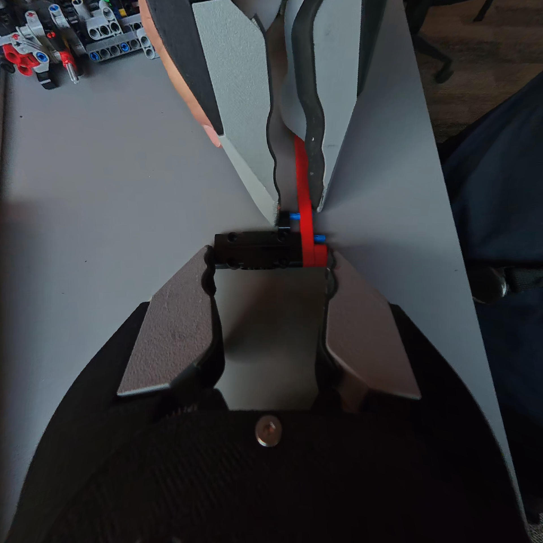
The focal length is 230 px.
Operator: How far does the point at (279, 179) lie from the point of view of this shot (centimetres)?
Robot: Approximately 16.6 centimetres.
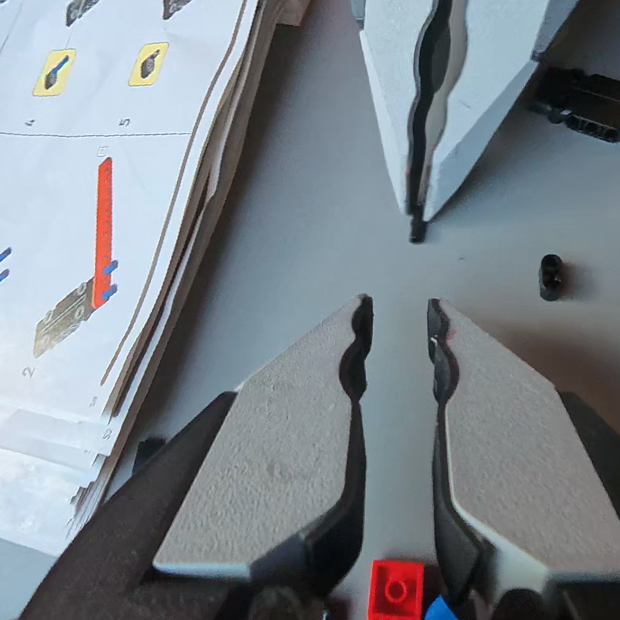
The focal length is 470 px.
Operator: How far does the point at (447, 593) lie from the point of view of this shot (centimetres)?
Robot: Approximately 13.4 centimetres.
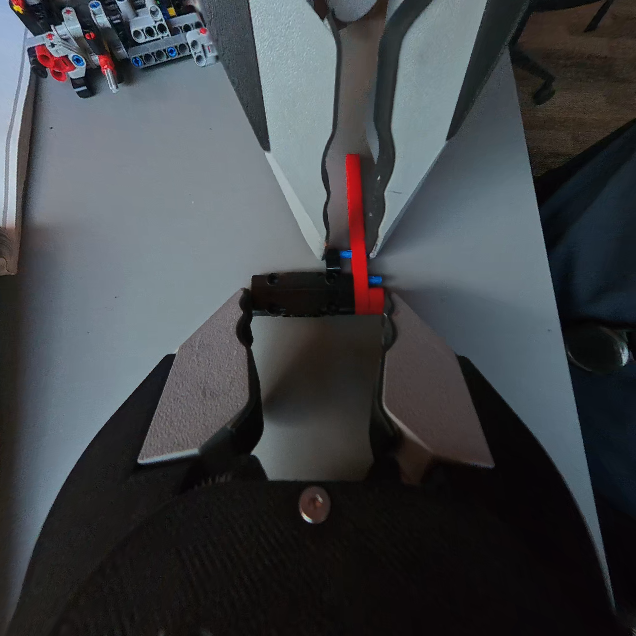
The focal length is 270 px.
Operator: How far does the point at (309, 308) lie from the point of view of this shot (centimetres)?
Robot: Approximately 14.2 centimetres.
